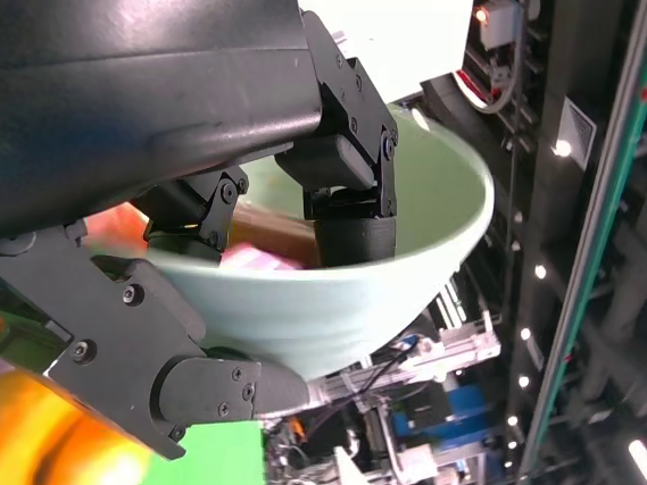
> How far does the camera sit from pixel (218, 290), in feet? Digits only.
0.4
> Estimate the camera's range to pixel (15, 406). Answer in feet. Digits only.
0.9
> Need depth of pixel (554, 276) from the camera. Answer in feet. Digits only.
15.3
> does pixel (498, 270) sit further than 10 ft away from the lens
(Y/N)
Y
> the depth at pixel (619, 251), in feet? Digits only.
13.0
